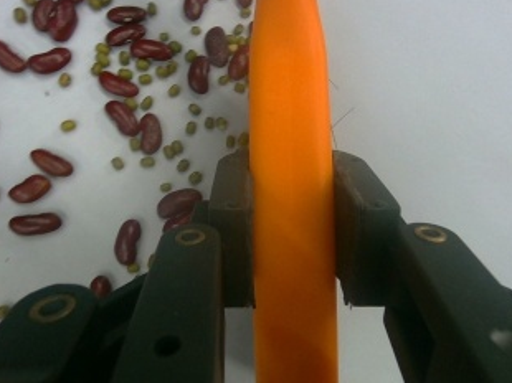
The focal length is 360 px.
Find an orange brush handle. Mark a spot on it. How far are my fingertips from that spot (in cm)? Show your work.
Where the fingertips would meet: at (290, 205), depth: about 11.2 cm
Orange brush handle: at (293, 192), depth: about 8.1 cm
Ahead = object depth - fingertip depth = 8.1 - 11.2 = -3.1 cm
Right of the fingertips: about -0.2 cm
Down from the fingertips: about -0.5 cm
Straight-line distance = sqrt(ahead^2 + right^2 + down^2) = sqrt((-3.1)^2 + (-0.2)^2 + (-0.5)^2) = 3.1 cm
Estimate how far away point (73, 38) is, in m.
0.140
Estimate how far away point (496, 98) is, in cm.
20.2
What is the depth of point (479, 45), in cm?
20.4
